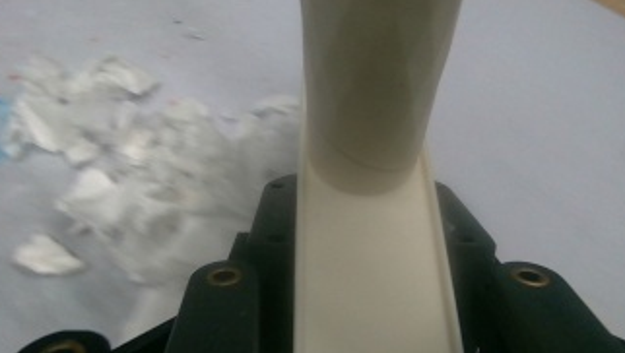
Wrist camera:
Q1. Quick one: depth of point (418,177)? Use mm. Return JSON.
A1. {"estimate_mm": 92}

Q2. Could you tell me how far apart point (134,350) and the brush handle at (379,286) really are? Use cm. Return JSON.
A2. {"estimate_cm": 4}

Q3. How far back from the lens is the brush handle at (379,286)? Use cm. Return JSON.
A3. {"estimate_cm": 7}

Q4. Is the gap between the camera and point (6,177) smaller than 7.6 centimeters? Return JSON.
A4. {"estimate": false}

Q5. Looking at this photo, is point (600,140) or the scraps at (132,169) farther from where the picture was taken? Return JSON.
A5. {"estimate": "point (600,140)"}

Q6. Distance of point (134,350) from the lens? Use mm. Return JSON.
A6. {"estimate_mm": 65}

